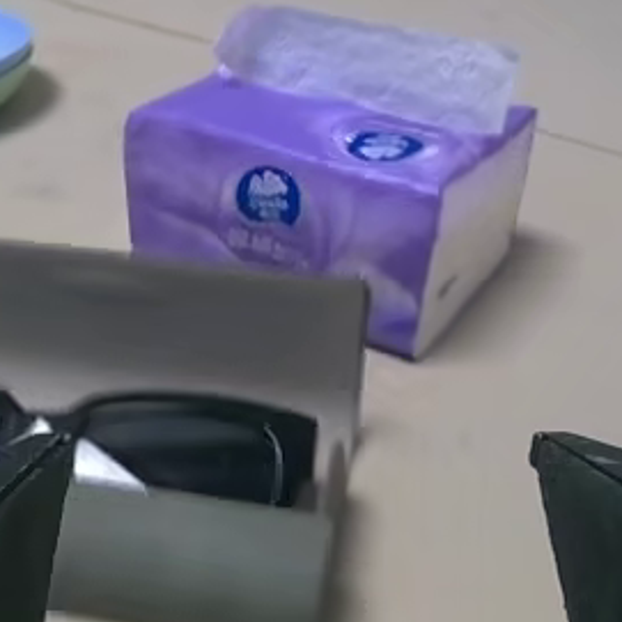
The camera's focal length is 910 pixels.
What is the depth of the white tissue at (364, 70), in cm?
29.6
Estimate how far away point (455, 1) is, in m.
0.731
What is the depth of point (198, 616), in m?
0.205
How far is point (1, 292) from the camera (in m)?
0.272
